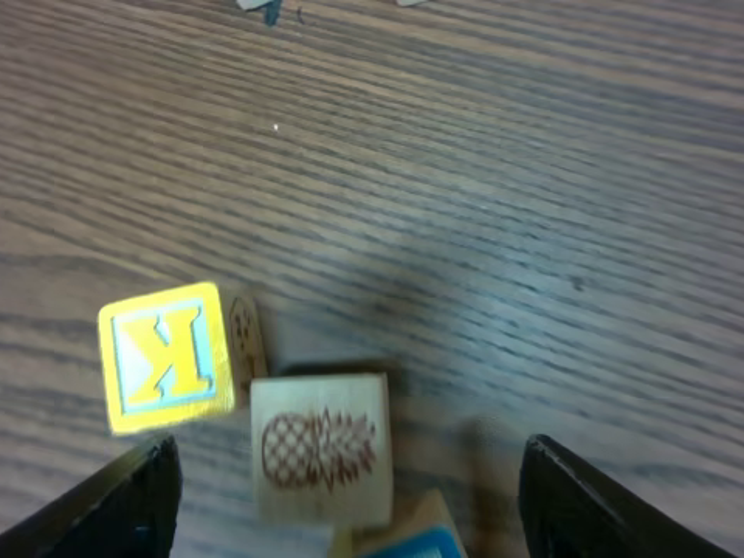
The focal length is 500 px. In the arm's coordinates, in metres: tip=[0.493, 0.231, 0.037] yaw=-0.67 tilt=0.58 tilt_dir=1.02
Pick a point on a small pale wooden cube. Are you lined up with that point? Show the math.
Small pale wooden cube: at (323, 456)
Spot straight below the gripper: (350, 451)
Offset right in the image ≈ -0.007 m
Offset up in the image ≈ -0.001 m
Image right, in the arm's axes = (cos(yaw), sin(yaw)) = (cos(-0.67), sin(-0.67)) = (0.784, -0.621)
Image up, in the arm's axes = (-sin(yaw), cos(yaw)) = (0.621, 0.784)
Move = offset right × image right + offset up × image up = -0.007 × (0.784, -0.621) + (-0.001) × (0.621, 0.784) = (-0.006, 0.004) m
Goal = tip + move = (0.493, 0.231) + (-0.006, 0.004) = (0.487, 0.235) m
Distance to move = √((-0.006)² + 0.004²) = 0.007 m
Lined up (within 0.02 m)? 0.007 < 0.02, so yes
